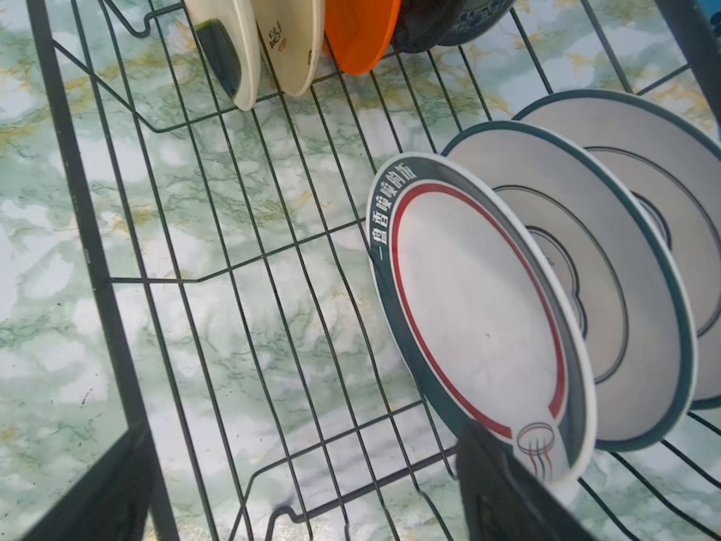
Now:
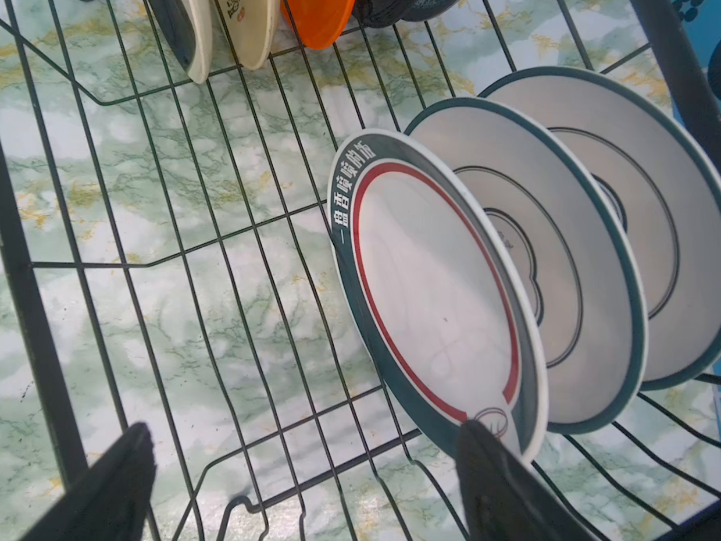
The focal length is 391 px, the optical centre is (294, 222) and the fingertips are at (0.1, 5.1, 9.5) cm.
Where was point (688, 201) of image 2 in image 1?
out of view
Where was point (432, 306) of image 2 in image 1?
[472, 321]
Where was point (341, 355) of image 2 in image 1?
[381, 369]
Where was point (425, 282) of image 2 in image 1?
[467, 298]
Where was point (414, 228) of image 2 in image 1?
[454, 246]
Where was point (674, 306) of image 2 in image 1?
out of view
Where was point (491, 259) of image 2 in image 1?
[534, 275]
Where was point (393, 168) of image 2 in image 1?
[433, 188]
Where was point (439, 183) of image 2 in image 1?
[479, 202]
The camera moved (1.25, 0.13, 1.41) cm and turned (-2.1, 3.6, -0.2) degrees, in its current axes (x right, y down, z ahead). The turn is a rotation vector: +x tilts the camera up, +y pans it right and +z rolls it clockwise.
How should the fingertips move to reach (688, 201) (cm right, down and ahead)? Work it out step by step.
Same point in image 1: out of view, so can't triangulate
Depth by eye ≈ 17.1 cm
Right of the camera = (x − centre x) × depth / focal length = (688 − 294) × 17.1 / 391 = 17.2 cm
Down from the camera = (y − centre y) × depth / focal length = (201 − 222) × 17.1 / 391 = -0.9 cm
Offset = (right, down, depth) − fingertips = (17.2, -0.9, 17.1) − (0.1, 5.1, 9.5) = (17.1, -6.0, 7.6) cm
Between the fingers? no
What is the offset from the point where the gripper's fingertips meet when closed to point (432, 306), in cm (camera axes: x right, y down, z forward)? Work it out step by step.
Same point in image 1: (472, 321)
Lens distortion: small
Corrected for the turn = (472, 321) rotated by (2.1, -3.6, 0.2) degrees = (441, 304)
Disparity in x = 441 − 432 = 9 px, too small to triangulate
Depth by eye ≈ 21.5 cm
Right of the camera ≈ 7.6 cm
Down from the camera ≈ 4.3 cm
Offset = (right, down, depth) − fingertips = (7.6, 4.3, 21.5) − (0.1, 5.1, 9.5) = (7.5, -0.8, 12.0) cm
Between the fingers? no
